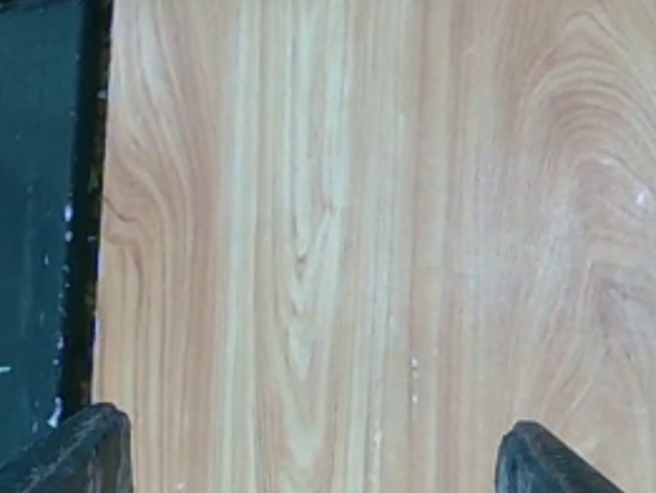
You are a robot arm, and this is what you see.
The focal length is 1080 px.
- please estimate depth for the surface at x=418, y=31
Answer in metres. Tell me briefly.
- Looks like 0.316 m.
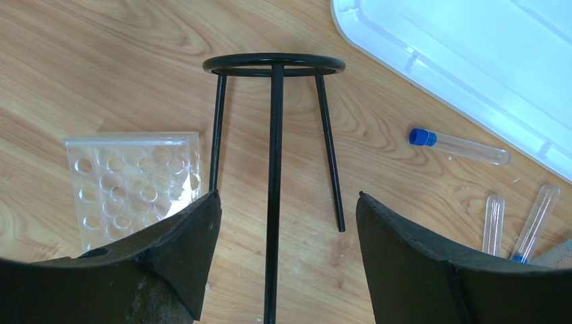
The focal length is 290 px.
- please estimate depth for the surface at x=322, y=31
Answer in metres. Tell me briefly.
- Looks like 0.208 m.
